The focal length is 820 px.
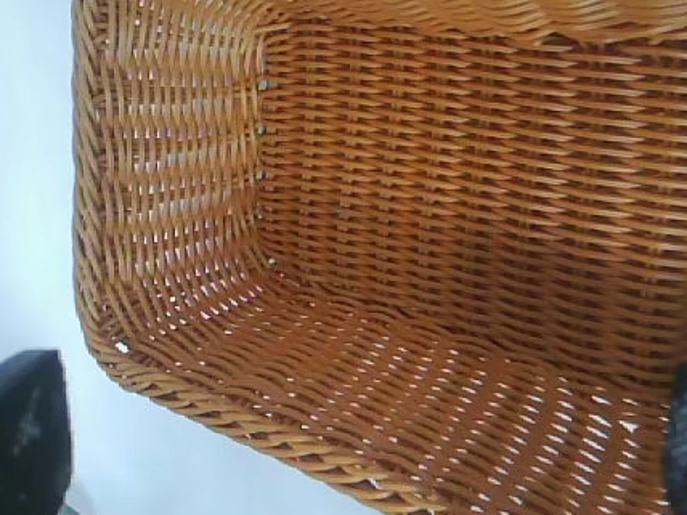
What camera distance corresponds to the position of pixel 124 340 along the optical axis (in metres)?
0.354

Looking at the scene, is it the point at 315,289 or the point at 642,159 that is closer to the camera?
the point at 642,159

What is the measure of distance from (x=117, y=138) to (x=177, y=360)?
0.318 ft

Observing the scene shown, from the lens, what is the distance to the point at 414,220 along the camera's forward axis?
33.3 centimetres

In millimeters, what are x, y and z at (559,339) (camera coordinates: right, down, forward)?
(81, 31, 304)

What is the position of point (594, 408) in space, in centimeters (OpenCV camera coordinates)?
(9.0, 5.4, 29.0)

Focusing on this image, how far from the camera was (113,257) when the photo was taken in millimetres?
354

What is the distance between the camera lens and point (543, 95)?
0.289 m

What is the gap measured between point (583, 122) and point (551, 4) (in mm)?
51

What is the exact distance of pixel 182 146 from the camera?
0.361 meters

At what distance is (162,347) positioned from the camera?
35.2 cm

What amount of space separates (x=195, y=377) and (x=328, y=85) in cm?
13.6

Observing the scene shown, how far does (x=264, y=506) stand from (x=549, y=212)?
25.2 cm

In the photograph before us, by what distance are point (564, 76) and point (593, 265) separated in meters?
0.069

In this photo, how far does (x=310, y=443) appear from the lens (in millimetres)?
289

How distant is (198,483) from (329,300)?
7.28 inches

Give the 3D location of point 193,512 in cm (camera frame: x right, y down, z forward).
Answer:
(-9.0, 15.3, 50.0)

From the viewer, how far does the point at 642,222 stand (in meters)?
0.276

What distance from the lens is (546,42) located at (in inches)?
11.11
